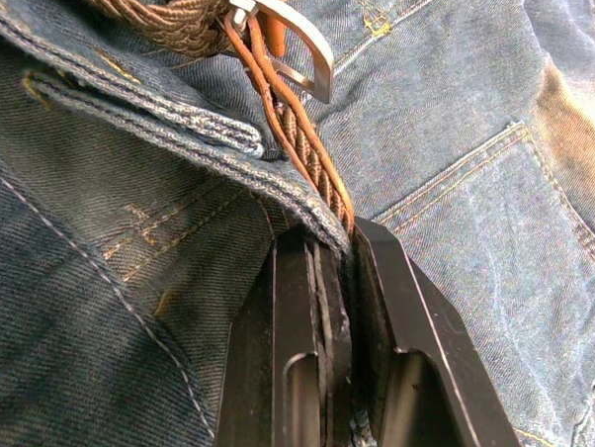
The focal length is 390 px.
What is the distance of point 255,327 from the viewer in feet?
0.205

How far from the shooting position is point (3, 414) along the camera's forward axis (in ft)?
0.270

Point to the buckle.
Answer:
(293, 46)

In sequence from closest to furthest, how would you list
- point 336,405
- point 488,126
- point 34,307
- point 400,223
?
point 336,405, point 34,307, point 400,223, point 488,126

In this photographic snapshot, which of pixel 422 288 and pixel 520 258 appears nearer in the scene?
pixel 422 288

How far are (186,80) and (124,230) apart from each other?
0.152ft

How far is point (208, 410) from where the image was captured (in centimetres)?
9.5

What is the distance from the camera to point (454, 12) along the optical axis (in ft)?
0.647

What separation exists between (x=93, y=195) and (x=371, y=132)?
0.107m

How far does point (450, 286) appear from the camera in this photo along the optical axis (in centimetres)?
14.7

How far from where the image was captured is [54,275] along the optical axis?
9.3 centimetres

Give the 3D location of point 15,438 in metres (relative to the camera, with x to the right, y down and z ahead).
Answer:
(-0.059, 0.045, 0.082)

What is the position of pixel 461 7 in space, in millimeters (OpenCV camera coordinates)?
(86, -113, 198)

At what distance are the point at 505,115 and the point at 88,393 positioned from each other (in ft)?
0.705

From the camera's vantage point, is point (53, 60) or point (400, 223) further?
point (400, 223)

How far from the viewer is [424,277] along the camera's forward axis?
0.231ft

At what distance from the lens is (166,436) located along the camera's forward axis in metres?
0.090
